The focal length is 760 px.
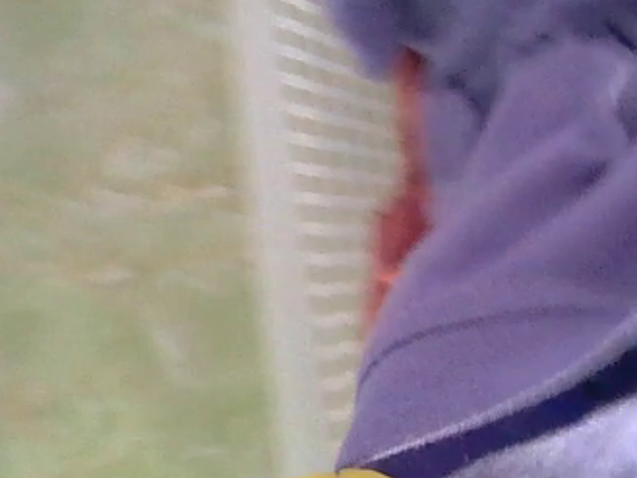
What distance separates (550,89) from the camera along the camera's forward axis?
25.6 cm

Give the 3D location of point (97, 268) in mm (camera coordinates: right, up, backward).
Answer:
(-115, -15, -395)

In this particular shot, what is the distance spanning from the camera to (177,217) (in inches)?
14.95

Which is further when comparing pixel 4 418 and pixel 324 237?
pixel 4 418

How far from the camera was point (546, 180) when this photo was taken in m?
0.227

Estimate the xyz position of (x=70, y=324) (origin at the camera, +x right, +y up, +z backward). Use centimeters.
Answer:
(-13.0, -4.5, -39.9)

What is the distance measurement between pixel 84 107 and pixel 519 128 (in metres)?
0.247

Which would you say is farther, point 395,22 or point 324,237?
point 395,22

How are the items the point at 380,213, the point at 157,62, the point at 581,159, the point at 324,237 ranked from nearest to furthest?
the point at 581,159
the point at 324,237
the point at 380,213
the point at 157,62

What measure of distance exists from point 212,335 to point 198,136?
0.099 m

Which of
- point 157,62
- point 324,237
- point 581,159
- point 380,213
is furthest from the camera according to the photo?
point 157,62

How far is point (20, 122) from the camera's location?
0.417 m

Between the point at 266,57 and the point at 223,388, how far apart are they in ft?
0.589

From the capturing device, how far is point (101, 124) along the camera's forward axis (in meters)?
0.398

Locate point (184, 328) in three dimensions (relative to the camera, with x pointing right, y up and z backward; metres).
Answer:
(-0.066, -0.044, -0.376)

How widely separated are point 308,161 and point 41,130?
0.217m

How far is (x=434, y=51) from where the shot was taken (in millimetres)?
283

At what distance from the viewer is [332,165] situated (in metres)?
0.269

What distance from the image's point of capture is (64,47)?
409mm

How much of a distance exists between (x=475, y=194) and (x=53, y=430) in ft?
0.889

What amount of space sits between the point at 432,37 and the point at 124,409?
0.780 feet

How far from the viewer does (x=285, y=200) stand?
0.244m
